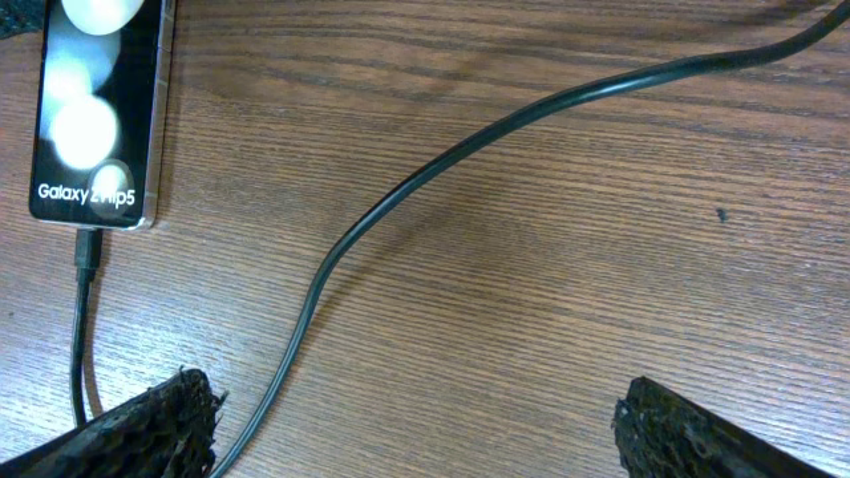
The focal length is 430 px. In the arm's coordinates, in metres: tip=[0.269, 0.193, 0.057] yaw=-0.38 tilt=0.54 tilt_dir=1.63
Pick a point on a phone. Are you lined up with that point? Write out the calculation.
Phone: at (108, 44)
Where the gripper would land: (466, 342)
Gap right in the image ≈ -0.166 m
Gap up in the image ≈ 0.129 m
Image right, in the arm's axes = (cos(yaw), sin(yaw)) = (cos(-0.38), sin(-0.38)) = (0.929, -0.371)
Image up, in the arm's axes = (-sin(yaw), cos(yaw)) = (0.371, 0.929)
Move = gap right × image right + gap up × image up = -0.166 × (0.929, -0.371) + 0.129 × (0.371, 0.929) = (-0.106, 0.181) m
New position = tip + move = (0.269, 0.193) + (-0.106, 0.181) = (0.163, 0.374) m
Length of the move = √((-0.106)² + 0.181²) = 0.210 m
Lined up (within 0.02 m)? 0.210 ≥ 0.02, so no
